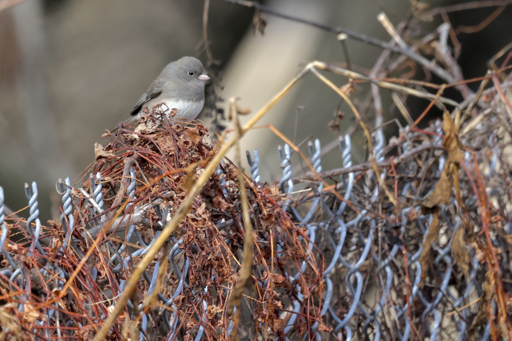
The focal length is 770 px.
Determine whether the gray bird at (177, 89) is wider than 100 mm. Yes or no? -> No.
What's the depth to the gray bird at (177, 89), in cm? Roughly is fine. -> 87
